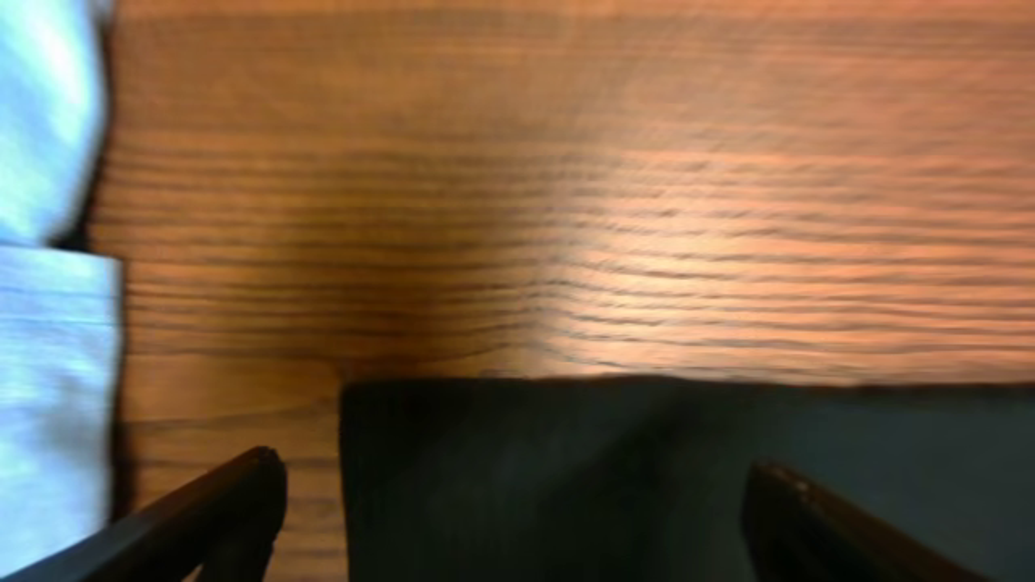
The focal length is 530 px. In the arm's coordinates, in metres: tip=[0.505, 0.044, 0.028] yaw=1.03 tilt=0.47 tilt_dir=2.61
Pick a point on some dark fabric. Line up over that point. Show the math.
Dark fabric: pixel (558, 479)
Where the gripper would land: (516, 428)
Gap right in the picture ≈ 0.010 m
Gap up in the picture ≈ -0.013 m
Picture right, in the arm's axes = (cos(yaw), sin(yaw)) = (cos(1.03), sin(1.03)) = (0.515, 0.857)
Picture up, in the arm's axes = (-sin(yaw), cos(yaw)) = (-0.857, 0.515)
Move = gap right × picture right + gap up × picture up = 0.010 × (0.515, 0.857) + (-0.013) × (-0.857, 0.515) = (0.016, 0.002) m
Goal = tip + move = (0.505, 0.044) + (0.016, 0.002) = (0.521, 0.046) m
Length of the move = √(0.016² + 0.002²) = 0.016 m
Lined up before the move (within 0.02 m)? 0.016 < 0.02, so yes
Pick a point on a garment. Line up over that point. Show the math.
Garment: pixel (59, 283)
Where the gripper would land: (516, 428)
Gap right in the picture ≈ -0.105 m
Gap up in the picture ≈ 0.035 m
Picture right, in the arm's axes = (cos(yaw), sin(yaw)) = (cos(1.03), sin(1.03)) = (0.515, 0.857)
Picture up, in the arm's axes = (-sin(yaw), cos(yaw)) = (-0.857, 0.515)
Move = gap right × picture right + gap up × picture up = -0.105 × (0.515, 0.857) + 0.035 × (-0.857, 0.515) = (-0.084, -0.072) m
Goal = tip + move = (0.505, 0.044) + (-0.084, -0.072) = (0.421, -0.028) m
Length of the move = √((-0.084)² + (-0.072)²) = 0.111 m
Lined up before the move (within 0.02 m)? 0.111 ≥ 0.02, so no
